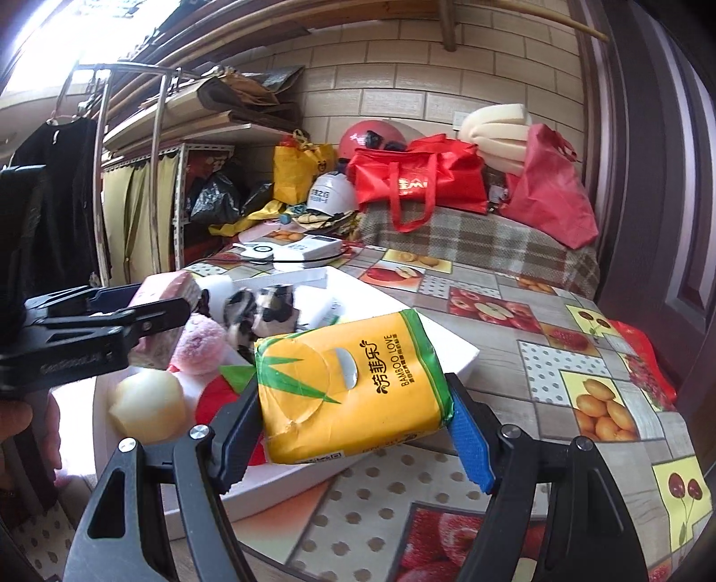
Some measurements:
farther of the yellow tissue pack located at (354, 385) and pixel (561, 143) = pixel (561, 143)
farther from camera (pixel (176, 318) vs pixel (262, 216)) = pixel (262, 216)
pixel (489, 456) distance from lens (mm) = 64
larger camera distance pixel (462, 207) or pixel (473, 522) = pixel (462, 207)
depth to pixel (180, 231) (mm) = 940
